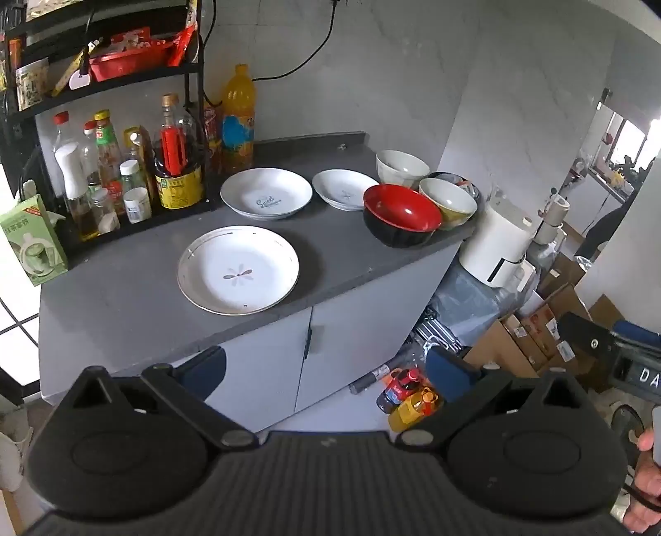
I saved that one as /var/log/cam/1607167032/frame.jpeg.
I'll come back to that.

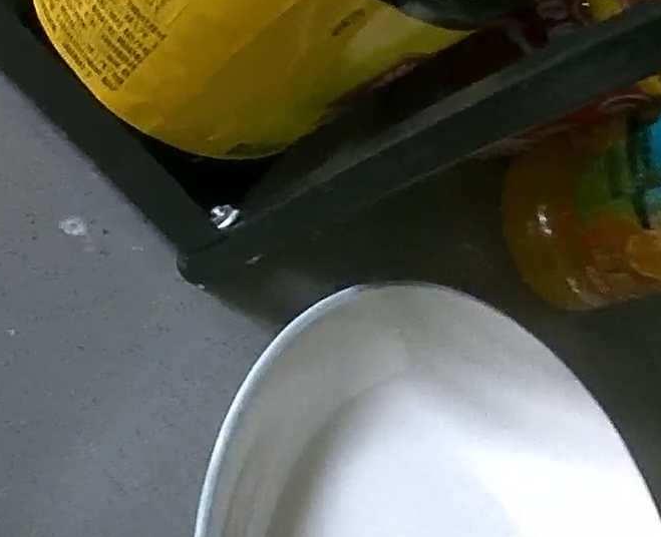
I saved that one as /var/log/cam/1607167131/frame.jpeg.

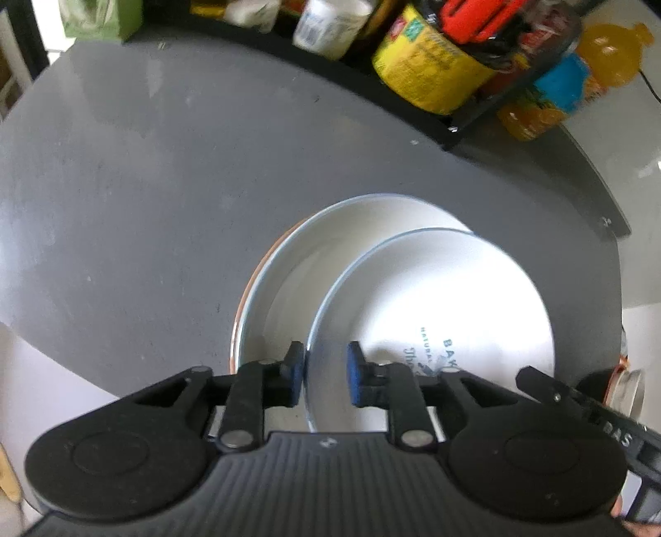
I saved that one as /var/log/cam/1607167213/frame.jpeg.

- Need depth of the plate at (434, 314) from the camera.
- About 0.188 meters
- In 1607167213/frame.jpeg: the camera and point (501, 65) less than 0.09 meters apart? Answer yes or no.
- No
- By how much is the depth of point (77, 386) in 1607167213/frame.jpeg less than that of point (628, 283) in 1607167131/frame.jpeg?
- 0.158 meters
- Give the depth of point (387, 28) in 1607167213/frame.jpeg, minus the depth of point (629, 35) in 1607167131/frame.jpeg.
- 0.108 meters
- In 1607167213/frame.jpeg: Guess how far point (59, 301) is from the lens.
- About 0.148 meters
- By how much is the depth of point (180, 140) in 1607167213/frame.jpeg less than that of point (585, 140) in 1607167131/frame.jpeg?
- 0.099 meters
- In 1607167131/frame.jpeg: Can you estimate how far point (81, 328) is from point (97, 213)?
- About 0.033 meters
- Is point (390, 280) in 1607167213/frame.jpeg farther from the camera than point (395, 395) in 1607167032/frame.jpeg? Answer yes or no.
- No
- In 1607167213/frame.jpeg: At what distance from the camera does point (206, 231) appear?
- About 0.192 meters
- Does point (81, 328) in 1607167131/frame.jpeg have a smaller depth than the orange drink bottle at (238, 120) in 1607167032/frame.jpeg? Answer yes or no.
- Yes
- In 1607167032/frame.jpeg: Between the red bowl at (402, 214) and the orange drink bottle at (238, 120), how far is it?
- About 0.436 meters
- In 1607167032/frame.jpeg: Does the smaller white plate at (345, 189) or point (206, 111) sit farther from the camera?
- The smaller white plate at (345, 189)
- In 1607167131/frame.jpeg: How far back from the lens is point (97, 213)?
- About 0.200 meters
